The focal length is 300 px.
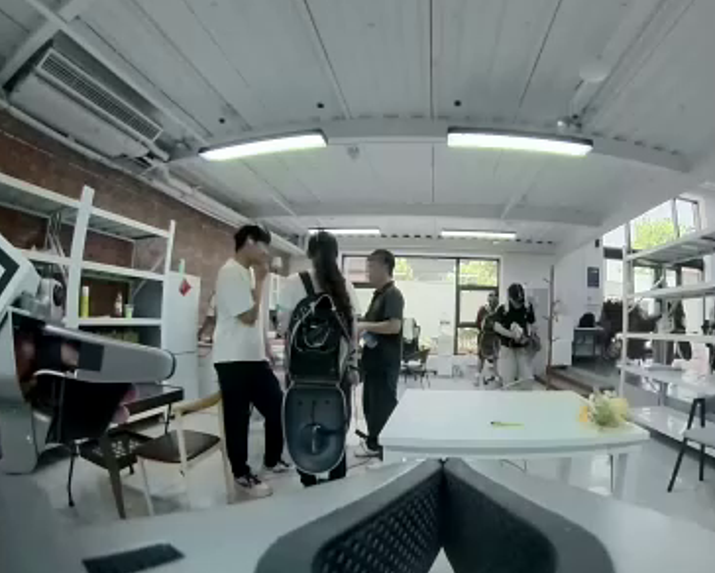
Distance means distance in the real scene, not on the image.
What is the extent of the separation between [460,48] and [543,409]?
2.246 m

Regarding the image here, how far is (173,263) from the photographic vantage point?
12.778 ft

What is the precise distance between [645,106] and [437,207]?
304.2cm

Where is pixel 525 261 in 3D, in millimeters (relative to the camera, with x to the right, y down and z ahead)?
(2786, -479, 4464)

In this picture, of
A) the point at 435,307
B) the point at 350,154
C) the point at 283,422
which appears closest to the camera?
the point at 283,422

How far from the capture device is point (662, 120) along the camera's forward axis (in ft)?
5.062

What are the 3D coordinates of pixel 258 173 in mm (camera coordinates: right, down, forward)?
(-1331, -1468, 3953)

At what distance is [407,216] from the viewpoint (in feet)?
14.660

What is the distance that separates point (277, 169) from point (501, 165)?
2.730 metres

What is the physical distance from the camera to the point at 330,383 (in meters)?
1.528

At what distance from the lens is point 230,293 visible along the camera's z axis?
72.73 inches

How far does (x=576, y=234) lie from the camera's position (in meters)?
4.028

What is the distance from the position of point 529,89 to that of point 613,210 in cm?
286.7

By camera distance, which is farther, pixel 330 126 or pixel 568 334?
pixel 568 334

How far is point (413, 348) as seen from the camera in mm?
4917

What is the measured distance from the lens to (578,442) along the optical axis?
1.926 ft

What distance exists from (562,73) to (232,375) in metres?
3.004

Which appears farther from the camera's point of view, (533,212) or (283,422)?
(533,212)

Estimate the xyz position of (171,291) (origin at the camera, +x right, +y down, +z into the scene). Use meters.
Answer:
(-2.017, 0.017, 3.189)

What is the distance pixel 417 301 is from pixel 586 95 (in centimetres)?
378.0

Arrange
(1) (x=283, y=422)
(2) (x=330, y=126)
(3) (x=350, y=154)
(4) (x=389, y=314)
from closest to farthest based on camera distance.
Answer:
1. (1) (x=283, y=422)
2. (4) (x=389, y=314)
3. (2) (x=330, y=126)
4. (3) (x=350, y=154)

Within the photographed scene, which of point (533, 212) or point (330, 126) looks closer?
point (330, 126)

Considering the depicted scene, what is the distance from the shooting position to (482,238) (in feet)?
15.056
